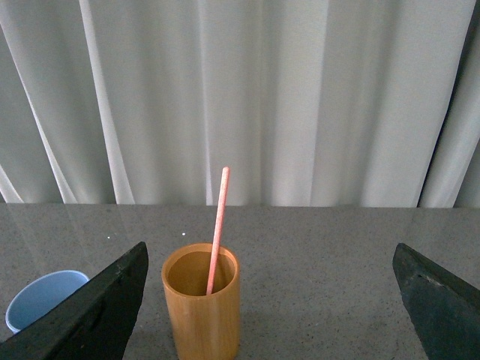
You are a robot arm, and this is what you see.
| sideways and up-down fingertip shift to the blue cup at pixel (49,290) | Left: 0.230 m; down: 0.210 m. |
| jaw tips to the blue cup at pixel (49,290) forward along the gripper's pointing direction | 0.158 m. |
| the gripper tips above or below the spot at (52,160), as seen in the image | Below. |
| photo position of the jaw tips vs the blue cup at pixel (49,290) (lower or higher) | Higher. |
